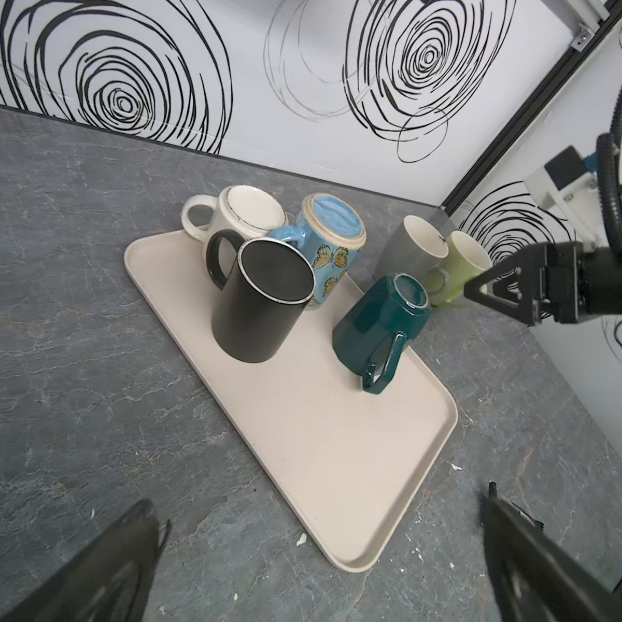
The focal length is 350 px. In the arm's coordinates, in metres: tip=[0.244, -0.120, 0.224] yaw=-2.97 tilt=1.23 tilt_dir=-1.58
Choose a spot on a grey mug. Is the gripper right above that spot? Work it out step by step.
Grey mug: at (413, 250)
Going straight down, the gripper lands at: (177, 596)
Offset right in the picture ≈ 0.214 m
Offset up in the picture ≈ 0.368 m
Picture right, in the arm's axes = (cos(yaw), sin(yaw)) = (cos(-2.97), sin(-2.97)) = (-0.985, -0.171)
Picture up, in the arm's axes = (-sin(yaw), cos(yaw)) = (0.171, -0.985)
Move = offset right × picture right + offset up × picture up = 0.214 × (-0.985, -0.171) + 0.368 × (0.171, -0.985) = (-0.148, -0.399) m
New position = tip + move = (0.244, -0.120) + (-0.148, -0.399) = (0.096, -0.519) m
Length of the move = √((-0.148)² + (-0.399)²) = 0.426 m
Lined up (within 0.02 m)? 0.426 ≥ 0.02, so no
